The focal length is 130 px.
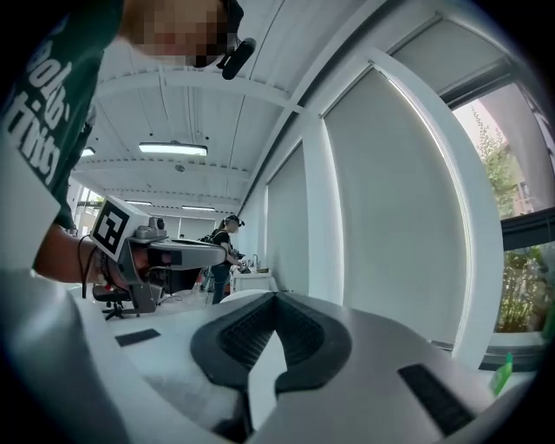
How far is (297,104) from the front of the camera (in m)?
1.152

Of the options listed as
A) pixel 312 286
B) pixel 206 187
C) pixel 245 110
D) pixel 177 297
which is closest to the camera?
pixel 312 286

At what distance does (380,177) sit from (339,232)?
475mm

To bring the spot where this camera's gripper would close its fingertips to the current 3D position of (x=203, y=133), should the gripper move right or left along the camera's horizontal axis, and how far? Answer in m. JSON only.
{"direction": "left", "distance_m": 1.124}

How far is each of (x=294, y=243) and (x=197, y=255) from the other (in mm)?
1424

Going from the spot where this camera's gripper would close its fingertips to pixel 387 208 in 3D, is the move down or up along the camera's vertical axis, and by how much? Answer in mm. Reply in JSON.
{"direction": "up", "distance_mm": 150}

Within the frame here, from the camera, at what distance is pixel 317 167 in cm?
101.8

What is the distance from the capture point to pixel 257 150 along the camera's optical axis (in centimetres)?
210.5

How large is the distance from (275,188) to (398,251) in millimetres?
1948

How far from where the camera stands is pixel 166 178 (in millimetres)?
2455

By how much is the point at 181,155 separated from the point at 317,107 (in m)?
2.367

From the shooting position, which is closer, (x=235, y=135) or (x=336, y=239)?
(x=336, y=239)

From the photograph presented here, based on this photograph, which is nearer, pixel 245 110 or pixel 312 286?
pixel 312 286

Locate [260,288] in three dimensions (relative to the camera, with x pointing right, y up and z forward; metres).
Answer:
(-0.213, -0.800, 1.564)

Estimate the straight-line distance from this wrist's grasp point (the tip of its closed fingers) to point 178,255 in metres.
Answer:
0.117

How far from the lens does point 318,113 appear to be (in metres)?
1.152

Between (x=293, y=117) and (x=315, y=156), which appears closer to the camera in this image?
(x=315, y=156)

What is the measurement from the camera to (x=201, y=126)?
1.472 metres

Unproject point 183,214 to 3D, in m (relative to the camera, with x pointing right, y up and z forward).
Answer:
(-2.794, 0.320, 3.414)

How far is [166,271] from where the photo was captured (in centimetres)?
14.9

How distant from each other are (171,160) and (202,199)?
1.564 m

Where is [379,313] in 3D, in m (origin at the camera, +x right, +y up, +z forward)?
(0.596, -0.515, 0.563)

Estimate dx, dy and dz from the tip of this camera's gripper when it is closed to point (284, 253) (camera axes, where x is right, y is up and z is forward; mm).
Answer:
(106, -321, 1597)

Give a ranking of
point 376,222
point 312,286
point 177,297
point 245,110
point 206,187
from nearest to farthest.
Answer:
point 376,222, point 312,286, point 245,110, point 177,297, point 206,187

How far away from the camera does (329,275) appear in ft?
2.756

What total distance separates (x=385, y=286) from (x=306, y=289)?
78.2cm

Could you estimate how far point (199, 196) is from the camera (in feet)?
11.404
